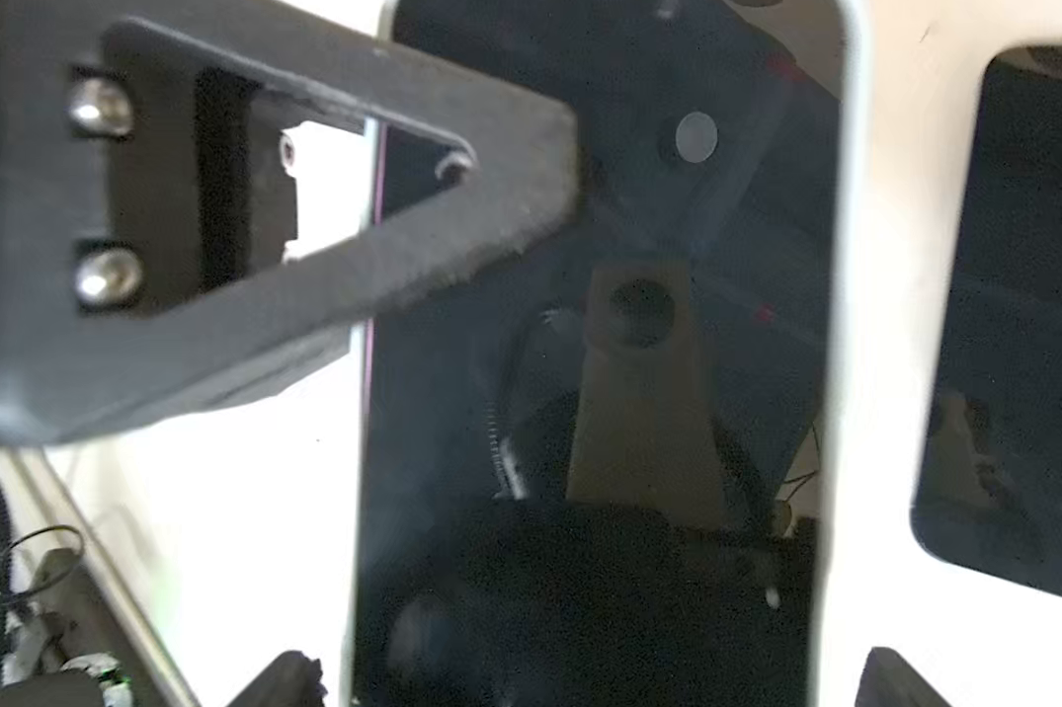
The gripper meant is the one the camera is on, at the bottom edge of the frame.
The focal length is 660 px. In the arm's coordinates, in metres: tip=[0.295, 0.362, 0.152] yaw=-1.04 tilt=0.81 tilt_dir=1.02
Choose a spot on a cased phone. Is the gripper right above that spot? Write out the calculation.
Cased phone: at (599, 350)
Spot straight below the gripper: (587, 684)
Error right in the image ≈ 0.007 m
Error up in the image ≈ 0.045 m
Image right, in the arm's axes = (cos(yaw), sin(yaw)) = (cos(-1.04), sin(-1.04)) = (0.506, -0.862)
Image up, in the arm's axes = (-sin(yaw), cos(yaw)) = (0.862, 0.506)
Move = error right · image right + error up · image up = 0.007 · (0.506, -0.862) + 0.045 · (0.862, 0.506) = (0.042, 0.017) m
New position = tip + move = (0.295, 0.362) + (0.042, 0.017) = (0.337, 0.379) m
Length of the move = √(0.042² + 0.017²) = 0.045 m
Lined up (within 0.02 m)? 0.045 ≥ 0.02, so no
